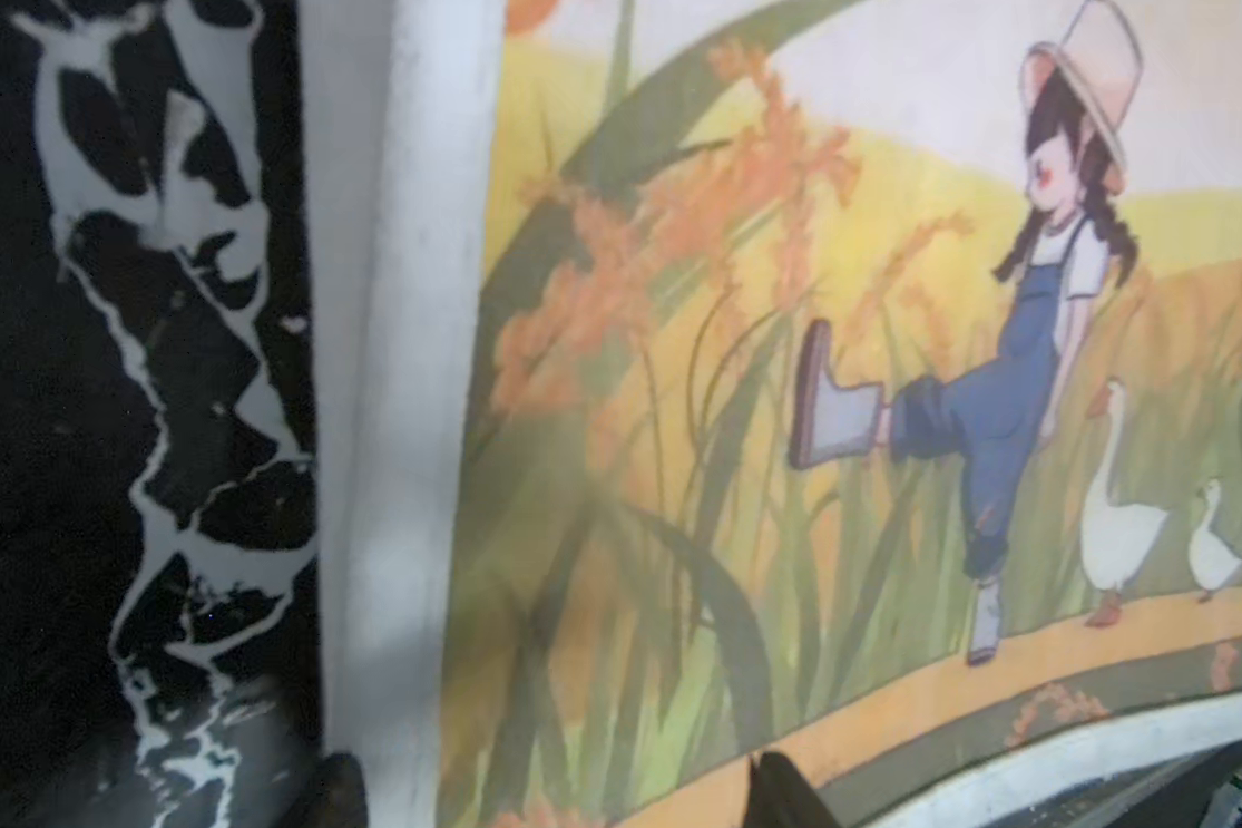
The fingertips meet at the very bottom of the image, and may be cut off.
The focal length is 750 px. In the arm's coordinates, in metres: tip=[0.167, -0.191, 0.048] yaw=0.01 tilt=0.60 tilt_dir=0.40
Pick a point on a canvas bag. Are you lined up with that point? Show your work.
Canvas bag: at (903, 301)
Spot straight below the gripper: (456, 660)
Gap right in the picture ≈ 0.082 m
Gap up in the picture ≈ 0.050 m
Picture right, in the arm's axes = (cos(yaw), sin(yaw)) = (cos(0.01), sin(0.01)) = (1.000, 0.010)
Picture up, in the arm's axes = (-sin(yaw), cos(yaw)) = (-0.010, 1.000)
Move = gap right × picture right + gap up × picture up = 0.082 × (1.000, 0.010) + 0.050 × (-0.010, 1.000) = (0.082, 0.051) m
Target = tip + move = (0.167, -0.191) + (0.082, 0.051) = (0.249, -0.140) m
Distance to move = √(0.082² + 0.051²) = 0.097 m
Lined up (within 0.02 m)? 0.097 ≥ 0.02, so no
